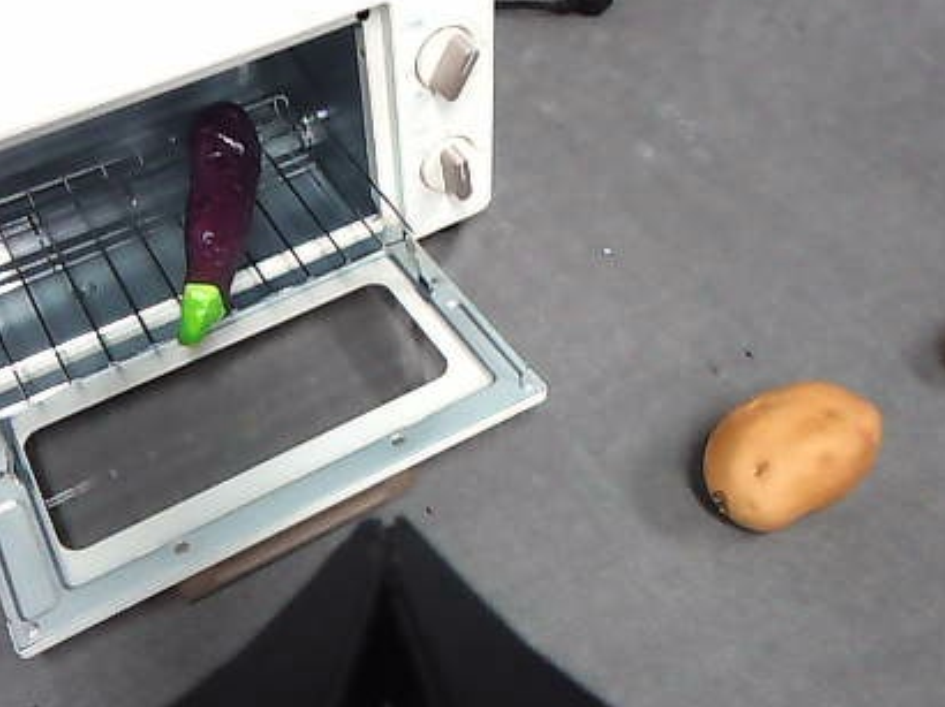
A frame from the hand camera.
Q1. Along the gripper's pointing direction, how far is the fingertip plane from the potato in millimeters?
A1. 353 mm.

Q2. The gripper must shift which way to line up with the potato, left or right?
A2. Right.

